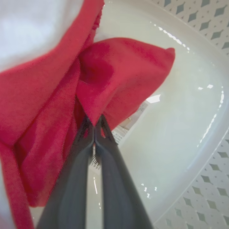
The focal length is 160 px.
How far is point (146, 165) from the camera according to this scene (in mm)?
154

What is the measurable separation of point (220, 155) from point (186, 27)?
0.10 metres

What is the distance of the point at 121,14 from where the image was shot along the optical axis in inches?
5.64

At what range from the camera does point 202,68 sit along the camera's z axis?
0.15 m

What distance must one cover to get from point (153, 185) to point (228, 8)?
0.14 metres

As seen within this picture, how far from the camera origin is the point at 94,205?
14.5cm

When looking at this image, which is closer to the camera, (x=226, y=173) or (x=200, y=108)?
(x=226, y=173)

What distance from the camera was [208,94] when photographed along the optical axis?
5.99 inches

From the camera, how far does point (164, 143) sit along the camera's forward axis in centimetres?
15.5

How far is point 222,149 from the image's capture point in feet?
0.43

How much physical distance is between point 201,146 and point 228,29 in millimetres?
90

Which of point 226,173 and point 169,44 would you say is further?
point 169,44

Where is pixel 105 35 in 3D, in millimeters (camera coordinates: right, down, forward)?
(-8, -75, 145)

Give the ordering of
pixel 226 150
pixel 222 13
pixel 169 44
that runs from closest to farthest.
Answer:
pixel 222 13 → pixel 226 150 → pixel 169 44

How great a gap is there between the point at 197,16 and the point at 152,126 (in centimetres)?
9.3

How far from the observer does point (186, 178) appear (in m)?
0.14

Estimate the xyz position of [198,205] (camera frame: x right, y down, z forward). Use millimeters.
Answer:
(61, 67, 124)

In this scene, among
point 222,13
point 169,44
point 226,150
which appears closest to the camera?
point 222,13

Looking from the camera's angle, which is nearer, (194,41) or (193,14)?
(193,14)

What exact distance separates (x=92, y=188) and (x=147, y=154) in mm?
60

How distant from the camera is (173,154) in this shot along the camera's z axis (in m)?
0.15

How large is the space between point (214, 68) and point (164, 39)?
0.162 feet

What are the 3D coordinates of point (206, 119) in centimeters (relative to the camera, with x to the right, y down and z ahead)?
(8.0, 0.4, 15.0)
